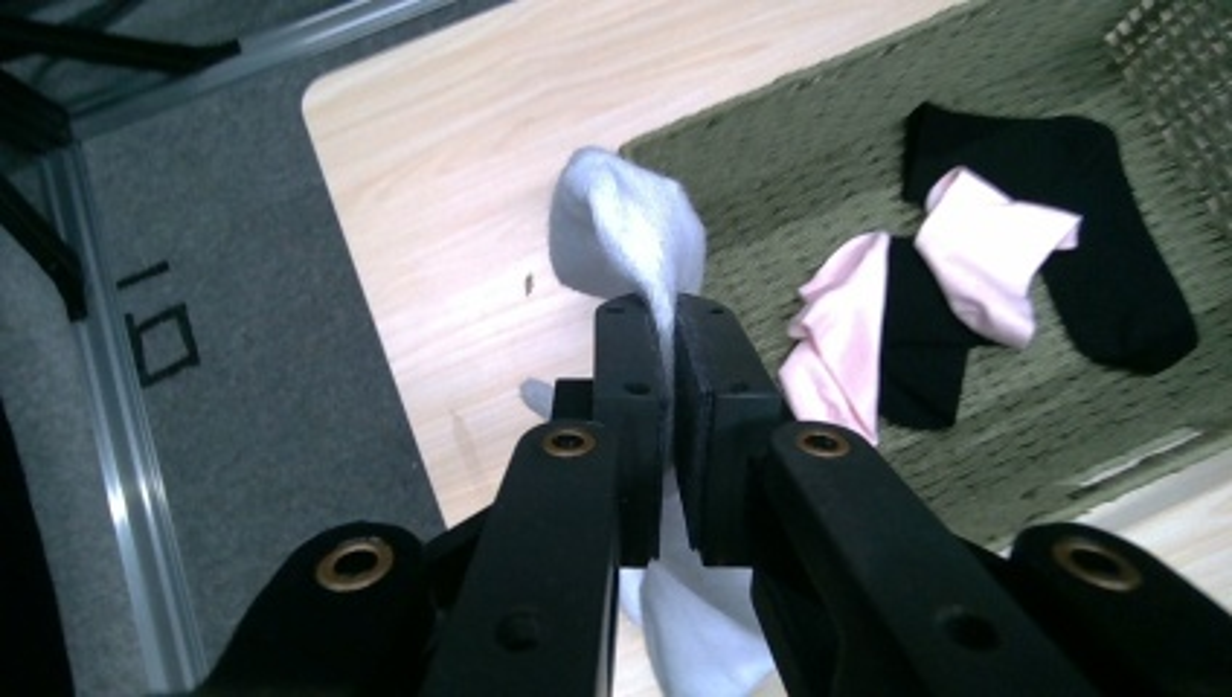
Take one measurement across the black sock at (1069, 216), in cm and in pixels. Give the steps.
Actual size ≈ 21.7 cm
Edges: (948, 110), (1196, 329)
Size in pixels = √((1196 - 948)² + (329 - 110)²) = 331 px
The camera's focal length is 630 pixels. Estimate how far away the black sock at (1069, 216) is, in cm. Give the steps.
Distance from the camera = focal length · actual size / size in pixels = 630 · 21.7 / 331 = 41.3 cm
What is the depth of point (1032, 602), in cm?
6.0
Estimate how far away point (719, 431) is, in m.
0.08
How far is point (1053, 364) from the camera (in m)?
0.42
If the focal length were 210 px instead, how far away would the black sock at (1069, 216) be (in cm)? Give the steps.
Distance from the camera = focal length · actual size / size in pixels = 210 · 21.7 / 331 = 13.8 cm
